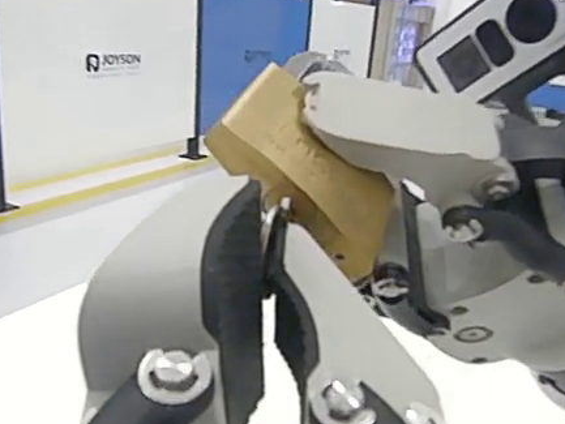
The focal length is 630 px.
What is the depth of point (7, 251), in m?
2.25
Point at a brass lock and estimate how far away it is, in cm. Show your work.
Position in the image: (291, 154)
Edges: (235, 102), (384, 234)
Apparent size = sqrt((384 - 235)**2 + (234 - 102)**2) = 199 px
Actual size ~ 4.4 cm
Depth = focal length * actual size / apparent size = 630 * 4.4 / 199 = 13.9 cm
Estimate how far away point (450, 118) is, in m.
0.15
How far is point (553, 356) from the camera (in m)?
0.20
